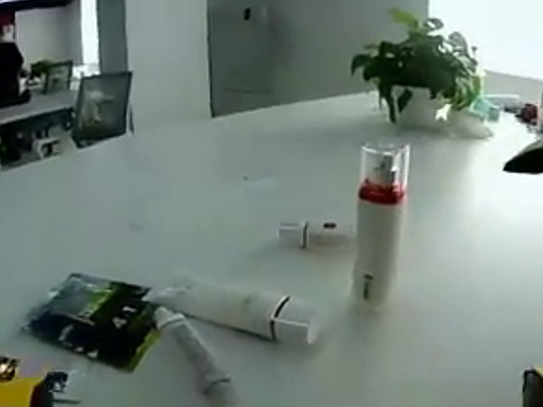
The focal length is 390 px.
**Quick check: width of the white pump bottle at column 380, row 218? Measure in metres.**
0.040 m.

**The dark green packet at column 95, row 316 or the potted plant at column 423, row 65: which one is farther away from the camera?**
The potted plant.

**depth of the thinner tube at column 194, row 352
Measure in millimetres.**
288 mm.

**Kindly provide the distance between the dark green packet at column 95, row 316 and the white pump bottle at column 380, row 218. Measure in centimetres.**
29.8 cm.

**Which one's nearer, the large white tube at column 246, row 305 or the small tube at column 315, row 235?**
The large white tube.

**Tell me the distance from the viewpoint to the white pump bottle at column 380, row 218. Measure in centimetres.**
33.4 cm.

